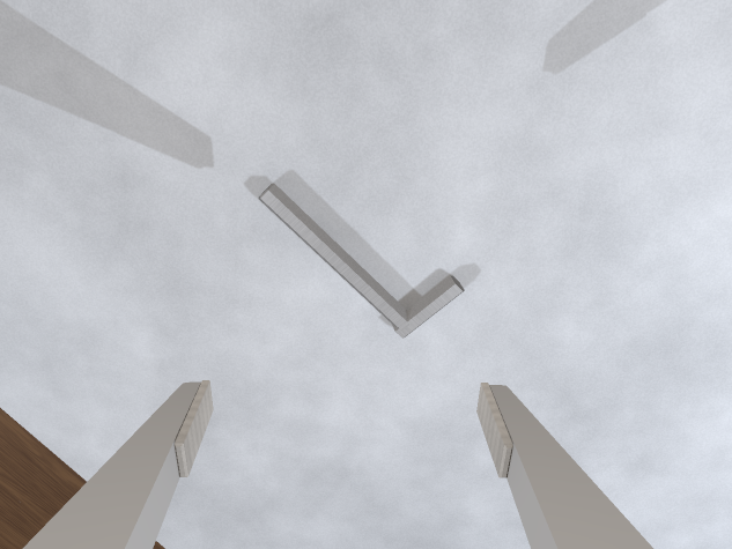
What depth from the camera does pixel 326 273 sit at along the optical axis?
0.20 m

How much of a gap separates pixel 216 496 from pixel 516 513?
0.15 metres

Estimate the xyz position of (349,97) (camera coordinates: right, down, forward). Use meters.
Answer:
(-0.006, -0.061, 0.176)

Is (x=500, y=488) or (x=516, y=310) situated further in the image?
(x=500, y=488)

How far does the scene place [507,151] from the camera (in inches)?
7.19

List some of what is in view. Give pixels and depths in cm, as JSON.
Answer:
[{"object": "hex key", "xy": [355, 272], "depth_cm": 19.6}]

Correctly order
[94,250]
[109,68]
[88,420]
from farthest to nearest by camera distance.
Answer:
[88,420] → [94,250] → [109,68]

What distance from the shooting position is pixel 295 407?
23.3cm

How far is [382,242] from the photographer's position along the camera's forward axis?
198 millimetres

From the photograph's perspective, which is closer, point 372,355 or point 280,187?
point 280,187

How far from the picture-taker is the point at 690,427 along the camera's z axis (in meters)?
0.23

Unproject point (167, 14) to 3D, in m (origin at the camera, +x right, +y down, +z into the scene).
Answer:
(-0.065, -0.085, 0.167)

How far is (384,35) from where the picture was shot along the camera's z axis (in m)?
0.17

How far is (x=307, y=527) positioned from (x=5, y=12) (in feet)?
0.83

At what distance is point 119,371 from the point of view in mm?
228

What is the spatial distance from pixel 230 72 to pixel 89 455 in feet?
0.64

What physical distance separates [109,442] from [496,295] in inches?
7.62

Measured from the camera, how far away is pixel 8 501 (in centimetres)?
149.1
